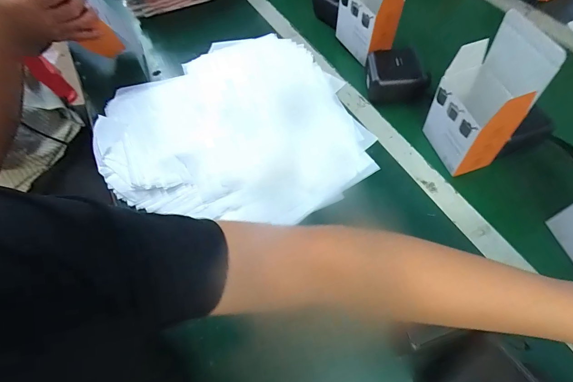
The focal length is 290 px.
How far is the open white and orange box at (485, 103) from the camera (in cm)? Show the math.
Opposite edges: (537, 27), (441, 161)
True size ~ 21.8 cm
Size in the image = sqrt((537 - 441)**2 + (161 - 27)**2) = 165 px
Distance from the camera = focal length * true size / size in the image = 290 * 21.8 / 165 = 38.3 cm
